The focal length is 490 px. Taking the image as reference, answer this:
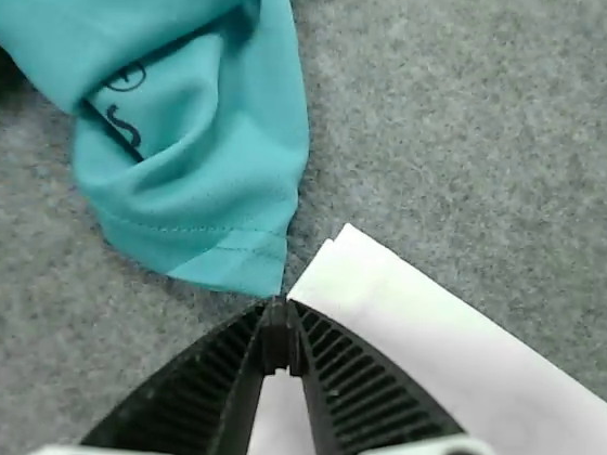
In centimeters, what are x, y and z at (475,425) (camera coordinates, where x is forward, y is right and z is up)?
(14.5, 5.0, -5.8)

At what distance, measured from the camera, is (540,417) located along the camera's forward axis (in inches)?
5.80

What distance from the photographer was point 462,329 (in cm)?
15.0

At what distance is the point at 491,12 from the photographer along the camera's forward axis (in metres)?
0.175

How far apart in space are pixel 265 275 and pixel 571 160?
112 millimetres

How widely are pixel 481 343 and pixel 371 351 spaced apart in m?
0.061

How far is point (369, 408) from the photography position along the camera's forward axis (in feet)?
0.291

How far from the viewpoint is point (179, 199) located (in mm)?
128

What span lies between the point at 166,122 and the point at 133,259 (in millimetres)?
40

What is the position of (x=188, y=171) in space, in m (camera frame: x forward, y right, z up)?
(0.130, -0.030, 0.015)

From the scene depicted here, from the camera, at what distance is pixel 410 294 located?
0.497ft

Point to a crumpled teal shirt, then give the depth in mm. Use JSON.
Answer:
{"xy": [185, 133], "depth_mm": 133}

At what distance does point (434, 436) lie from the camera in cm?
8.1

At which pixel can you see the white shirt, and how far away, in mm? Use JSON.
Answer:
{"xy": [434, 338], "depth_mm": 149}

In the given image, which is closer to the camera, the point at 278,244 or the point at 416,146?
the point at 278,244

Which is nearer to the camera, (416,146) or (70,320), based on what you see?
(70,320)

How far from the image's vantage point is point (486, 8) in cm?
17.5

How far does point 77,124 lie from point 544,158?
0.477 feet

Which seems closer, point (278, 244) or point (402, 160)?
point (278, 244)
